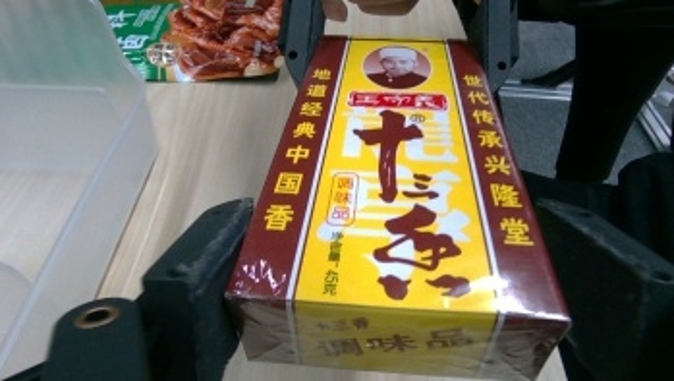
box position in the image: (x=396, y=207)
